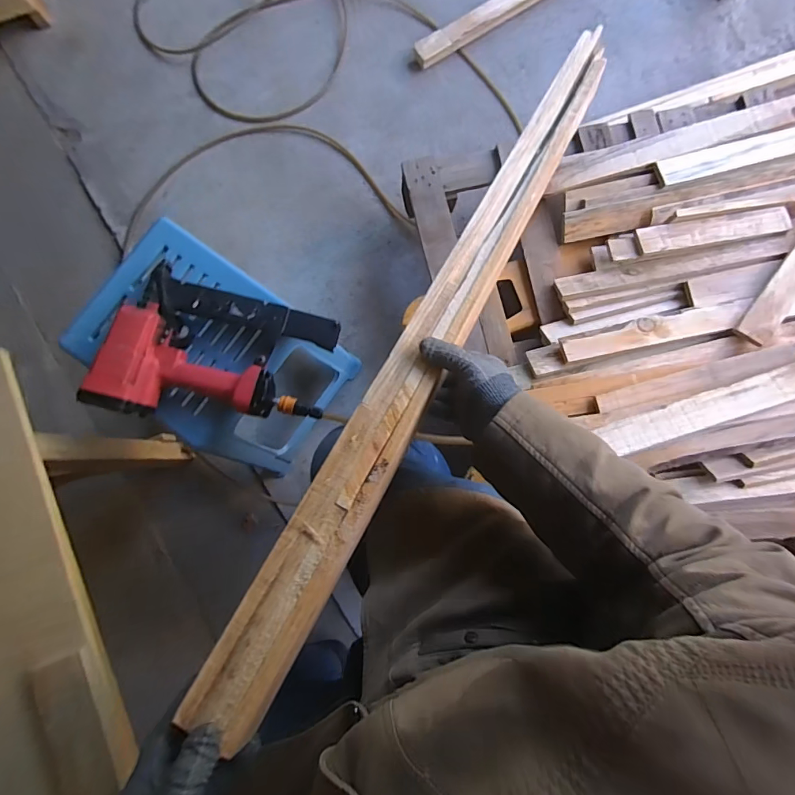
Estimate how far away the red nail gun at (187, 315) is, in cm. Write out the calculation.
Edge pixels: (92, 361), (323, 413)
Real size ≈ 36.6 cm
Size in pixels = √((323 − 92)² + (413 − 361)²) = 237 px
Focal length ≈ 440 px
Distance from the camera = focal length × real size / size in pixels = 440 × 36.6 / 237 = 67.9 cm
